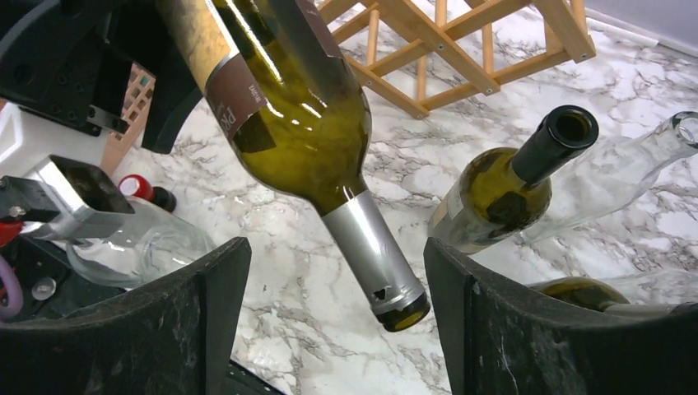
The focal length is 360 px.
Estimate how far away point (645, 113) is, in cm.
52.6
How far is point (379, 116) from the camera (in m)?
0.536
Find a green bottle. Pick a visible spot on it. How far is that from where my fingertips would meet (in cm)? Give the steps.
Where the fingertips would meet: at (338, 245), depth ≈ 14.9 cm
Green bottle: at (493, 188), depth ≈ 28.3 cm
Ahead = object depth − fingertip depth = 28.3 − 14.9 = 13.4 cm
Right of the fingertips ≈ 11.8 cm
Down from the fingertips ≈ -2.8 cm
Distance = √(ahead² + right² + down²) = √(13.4² + 11.8² + (-2.8)²) = 18.1 cm
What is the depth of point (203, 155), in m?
0.525
